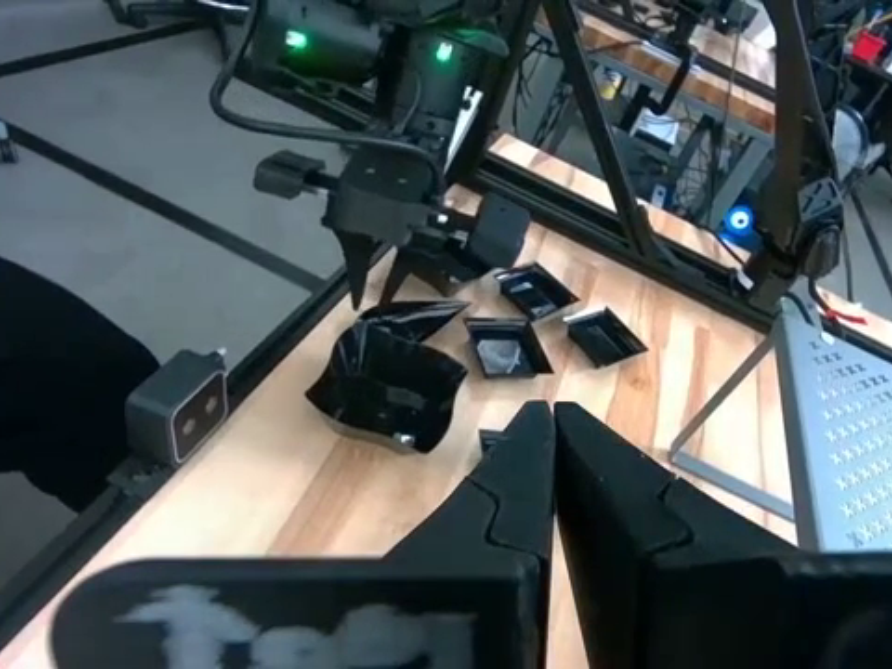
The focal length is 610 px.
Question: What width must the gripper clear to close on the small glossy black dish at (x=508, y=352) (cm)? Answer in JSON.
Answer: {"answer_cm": 5.7}

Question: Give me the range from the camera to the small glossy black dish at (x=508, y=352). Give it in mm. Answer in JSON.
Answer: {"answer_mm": 492}

